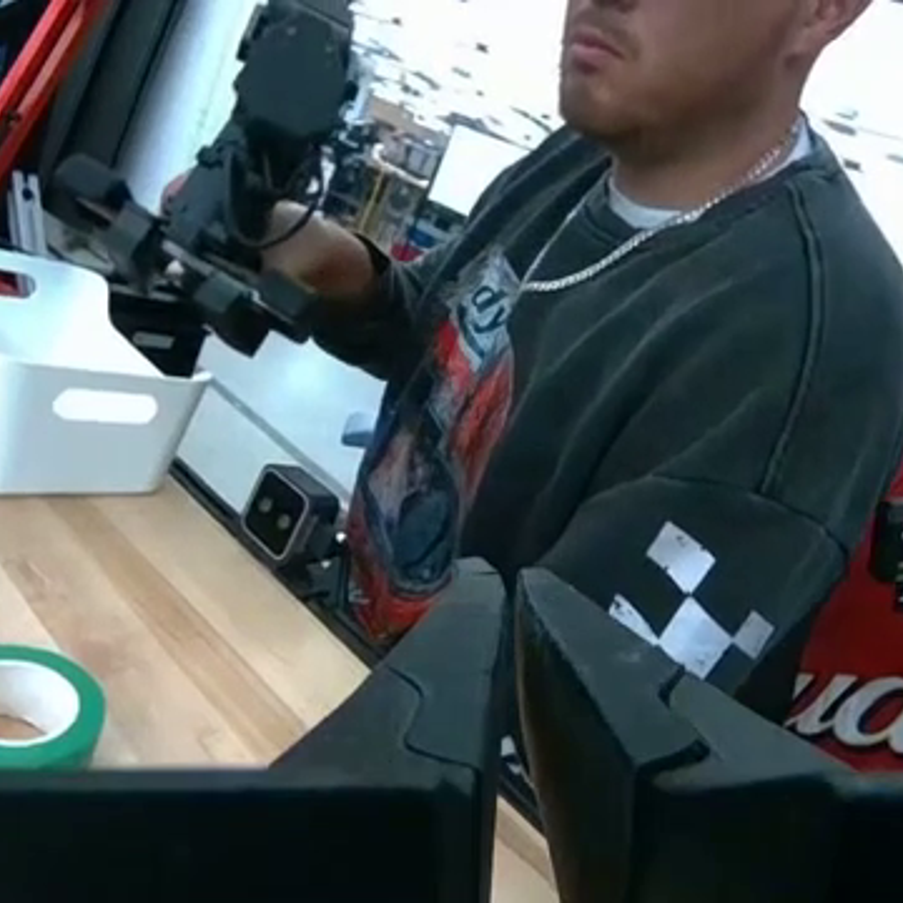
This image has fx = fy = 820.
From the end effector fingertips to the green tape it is 26 cm.
